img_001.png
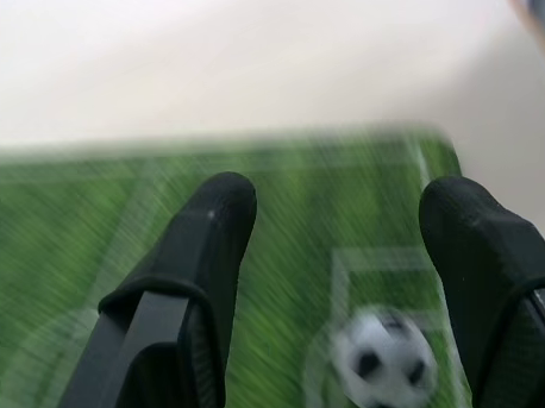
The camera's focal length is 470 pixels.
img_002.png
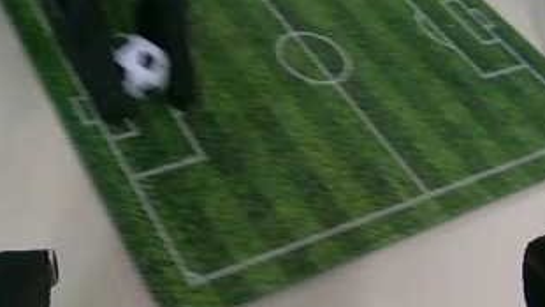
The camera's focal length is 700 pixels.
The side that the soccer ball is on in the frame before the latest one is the right.
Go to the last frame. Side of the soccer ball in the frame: left.
